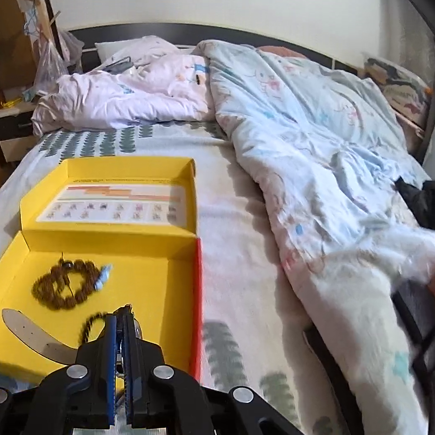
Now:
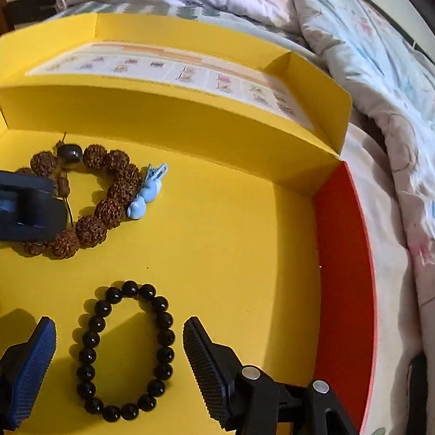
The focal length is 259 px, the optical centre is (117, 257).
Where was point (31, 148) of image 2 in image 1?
[46, 263]
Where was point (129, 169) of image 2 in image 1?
[94, 270]
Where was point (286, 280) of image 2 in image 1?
[170, 302]
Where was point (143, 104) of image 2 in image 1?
[97, 236]
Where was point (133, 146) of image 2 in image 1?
[96, 256]
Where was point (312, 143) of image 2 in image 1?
[178, 234]
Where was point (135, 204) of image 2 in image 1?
[97, 284]
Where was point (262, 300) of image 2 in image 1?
[157, 312]
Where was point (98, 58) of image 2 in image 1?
[72, 206]
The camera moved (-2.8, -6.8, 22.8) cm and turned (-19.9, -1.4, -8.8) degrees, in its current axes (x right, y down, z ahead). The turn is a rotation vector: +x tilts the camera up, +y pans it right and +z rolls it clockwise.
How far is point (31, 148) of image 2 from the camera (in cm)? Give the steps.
Same point in image 1: (46, 263)
Lens distortion: too large to triangulate
Estimated depth: about 22.1 cm
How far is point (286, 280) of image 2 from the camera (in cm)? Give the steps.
Same point in image 1: (170, 302)
Lens distortion: too large to triangulate
Estimated depth: about 14.9 cm
